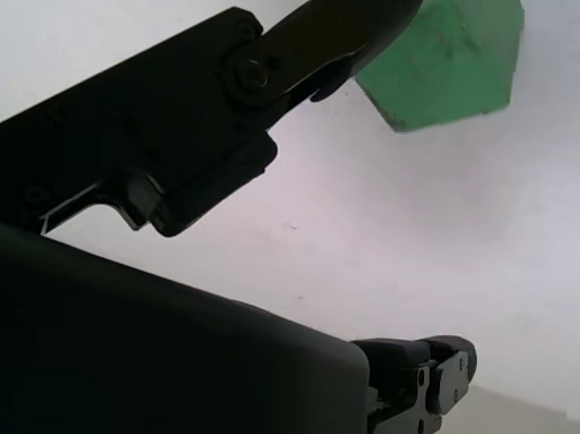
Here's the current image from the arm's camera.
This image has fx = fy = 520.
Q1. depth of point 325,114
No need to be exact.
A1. 29 cm.

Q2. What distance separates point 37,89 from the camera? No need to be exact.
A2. 38 cm.

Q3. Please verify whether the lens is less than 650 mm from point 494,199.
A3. Yes.

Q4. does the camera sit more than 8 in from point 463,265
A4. Yes.

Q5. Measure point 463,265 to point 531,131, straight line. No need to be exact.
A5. 16 cm.

